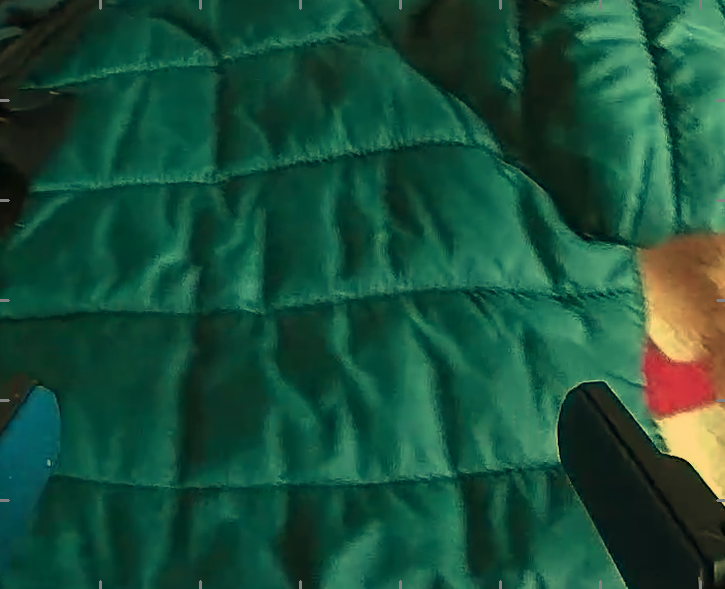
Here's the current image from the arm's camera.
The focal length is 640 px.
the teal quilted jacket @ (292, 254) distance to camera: 182 millimetres
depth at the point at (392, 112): 196 millimetres
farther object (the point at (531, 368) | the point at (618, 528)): the point at (531, 368)
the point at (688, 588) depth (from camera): 70 millimetres
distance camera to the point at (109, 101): 213 millimetres
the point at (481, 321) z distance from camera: 169 millimetres
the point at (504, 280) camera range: 174 millimetres
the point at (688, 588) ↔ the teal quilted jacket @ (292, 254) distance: 138 millimetres
